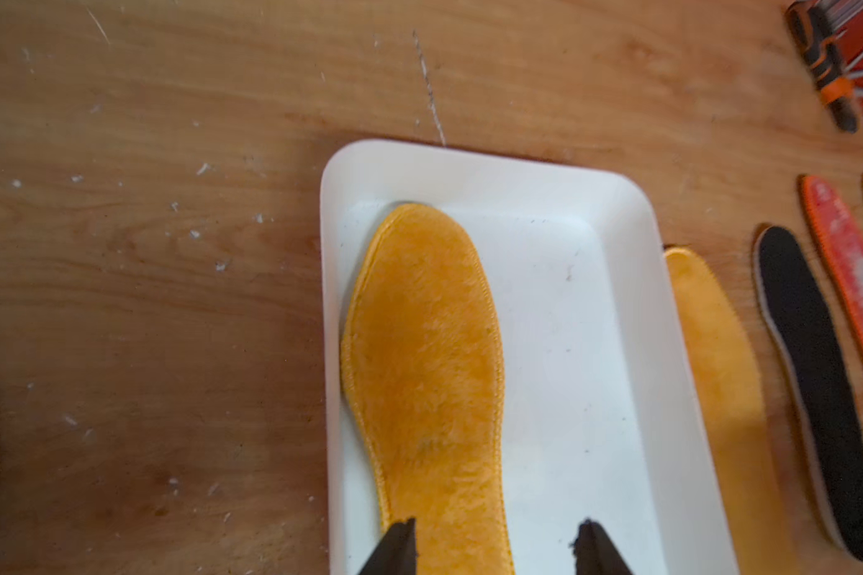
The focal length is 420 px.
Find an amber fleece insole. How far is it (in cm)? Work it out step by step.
Position in the image: (423, 356)
Edges: (369, 454), (500, 442)
Size in the image = sqrt((500 - 369)^2 + (454 - 442)^2) = 132 px
Real size: about 6.2 cm
Depth = focal length * real size / size in the image = 420 * 6.2 / 132 = 19.7 cm
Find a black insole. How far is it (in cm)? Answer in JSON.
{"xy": [795, 310], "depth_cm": 34.3}
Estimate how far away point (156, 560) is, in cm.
15.4
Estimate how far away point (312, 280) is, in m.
0.203
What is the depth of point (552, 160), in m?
0.288
